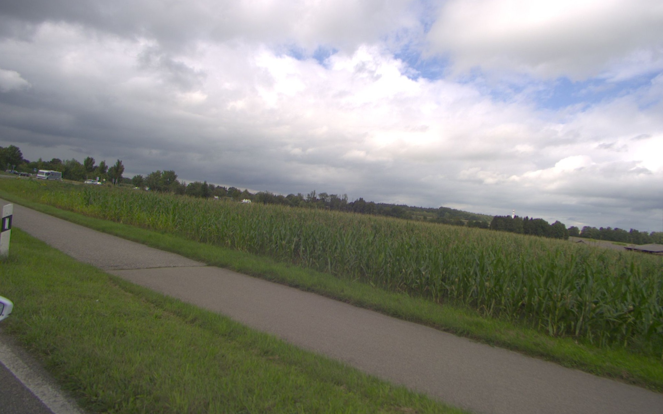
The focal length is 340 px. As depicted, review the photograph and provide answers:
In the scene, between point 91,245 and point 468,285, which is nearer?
point 468,285

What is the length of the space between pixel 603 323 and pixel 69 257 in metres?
12.5

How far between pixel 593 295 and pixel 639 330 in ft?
5.44

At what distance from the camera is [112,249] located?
400 inches

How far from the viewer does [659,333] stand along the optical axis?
6939mm

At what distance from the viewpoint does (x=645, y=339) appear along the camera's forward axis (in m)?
7.10

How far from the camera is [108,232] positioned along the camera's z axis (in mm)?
13486

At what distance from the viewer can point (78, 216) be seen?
1635 cm

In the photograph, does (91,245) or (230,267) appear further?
(91,245)

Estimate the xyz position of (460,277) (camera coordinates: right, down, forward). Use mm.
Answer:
(3050, 1408, 8151)

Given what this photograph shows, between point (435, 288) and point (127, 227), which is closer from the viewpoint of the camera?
point (435, 288)

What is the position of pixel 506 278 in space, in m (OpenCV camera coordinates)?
(3.84, 1.32, 7.55)

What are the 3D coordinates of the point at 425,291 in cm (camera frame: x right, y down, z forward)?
(268, 209, 989)

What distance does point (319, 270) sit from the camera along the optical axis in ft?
33.1

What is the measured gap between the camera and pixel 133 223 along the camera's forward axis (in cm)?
1593

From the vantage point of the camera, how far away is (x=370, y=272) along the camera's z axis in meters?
11.3

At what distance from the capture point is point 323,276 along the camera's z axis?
29.9ft

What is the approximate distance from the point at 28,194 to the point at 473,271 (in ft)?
98.3

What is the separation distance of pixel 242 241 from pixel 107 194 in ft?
45.1

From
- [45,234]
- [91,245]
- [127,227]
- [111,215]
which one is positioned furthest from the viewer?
[111,215]

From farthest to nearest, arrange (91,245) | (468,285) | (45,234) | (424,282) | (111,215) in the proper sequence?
(111,215) > (45,234) > (91,245) > (468,285) > (424,282)

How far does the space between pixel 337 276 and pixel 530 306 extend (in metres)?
4.70

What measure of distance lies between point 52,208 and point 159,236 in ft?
37.3
